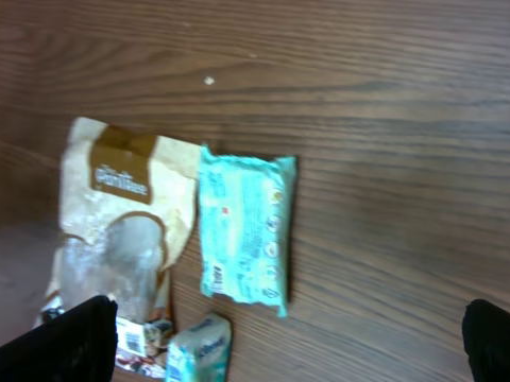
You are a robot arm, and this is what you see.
lateral and vertical fingertip move to the small barcode @ 133,337 (mm) = left by 148; down by 176
fingertips to the small barcode @ 133,337 along approach axis (mm) = 149
the teal packet @ 245,184 left/right of gripper = left
the teal packet @ 245,184 observed depth (mm) = 249
